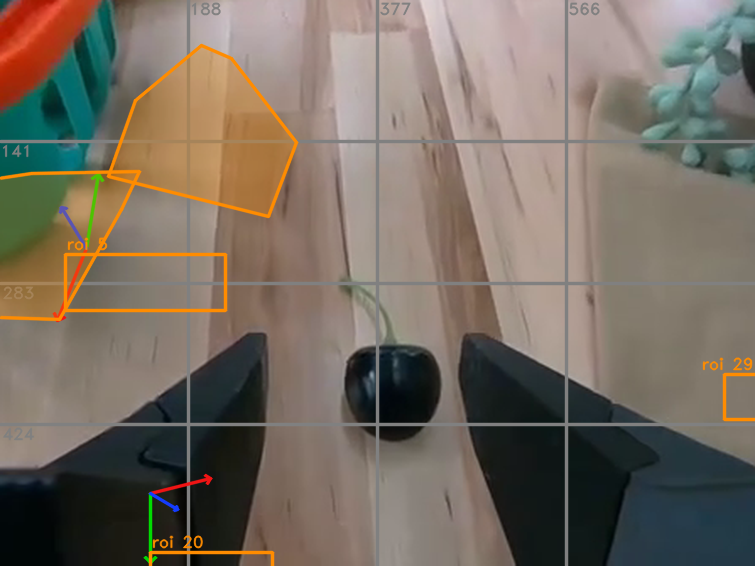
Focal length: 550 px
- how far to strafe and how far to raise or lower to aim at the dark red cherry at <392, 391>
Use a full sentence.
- To face the dark red cherry at <392, 391> head-on, the hand should translate 0.7 cm right and 2.1 cm down.
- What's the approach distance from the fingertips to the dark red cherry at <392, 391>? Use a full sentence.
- The forward offset of the dark red cherry at <392, 391> from the gripper's fingertips along the approach axis is 2.2 cm.
